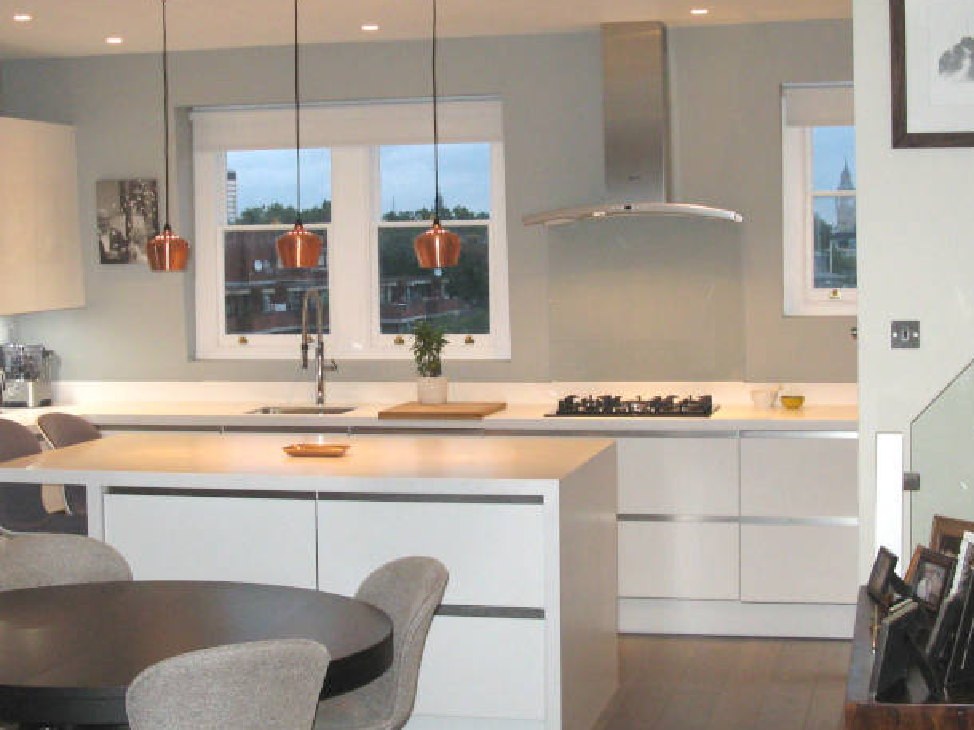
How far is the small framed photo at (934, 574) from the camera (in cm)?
348.2
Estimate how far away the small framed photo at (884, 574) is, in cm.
376.7
